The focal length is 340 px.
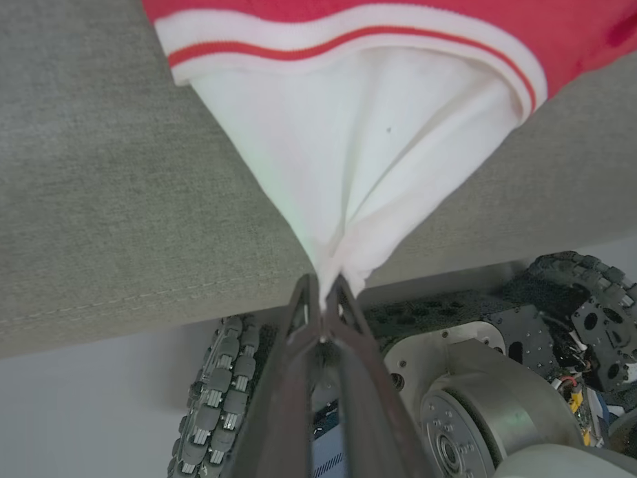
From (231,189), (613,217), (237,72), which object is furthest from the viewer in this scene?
(613,217)

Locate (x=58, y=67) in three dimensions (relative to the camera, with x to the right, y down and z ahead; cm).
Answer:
(-9.4, -6.2, 11.9)

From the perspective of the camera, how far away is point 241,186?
141mm

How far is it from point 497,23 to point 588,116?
3.44 inches

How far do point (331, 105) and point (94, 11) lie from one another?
93 millimetres

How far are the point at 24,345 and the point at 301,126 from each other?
15.2cm

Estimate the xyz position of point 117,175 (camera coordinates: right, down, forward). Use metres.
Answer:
(-0.079, -0.025, 0.132)

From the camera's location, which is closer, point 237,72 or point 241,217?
point 237,72

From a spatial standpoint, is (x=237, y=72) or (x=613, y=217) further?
(x=613, y=217)

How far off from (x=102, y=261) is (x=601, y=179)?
0.253 metres

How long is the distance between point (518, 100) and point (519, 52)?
0.058ft

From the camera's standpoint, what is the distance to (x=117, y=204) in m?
0.135

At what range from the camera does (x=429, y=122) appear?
11.5 centimetres

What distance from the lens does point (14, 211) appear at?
12.9cm

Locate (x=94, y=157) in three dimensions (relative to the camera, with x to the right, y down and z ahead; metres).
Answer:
(-0.086, -0.031, 0.129)

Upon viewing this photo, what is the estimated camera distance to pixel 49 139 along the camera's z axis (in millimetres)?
124

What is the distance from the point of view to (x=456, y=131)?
11.8 cm

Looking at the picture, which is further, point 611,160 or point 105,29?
point 611,160

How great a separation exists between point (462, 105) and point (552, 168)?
0.089 metres

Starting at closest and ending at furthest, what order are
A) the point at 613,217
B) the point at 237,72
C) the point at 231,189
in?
the point at 237,72 → the point at 231,189 → the point at 613,217

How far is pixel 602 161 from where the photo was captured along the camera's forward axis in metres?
0.175

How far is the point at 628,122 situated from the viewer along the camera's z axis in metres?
0.169

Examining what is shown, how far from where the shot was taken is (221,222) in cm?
14.5
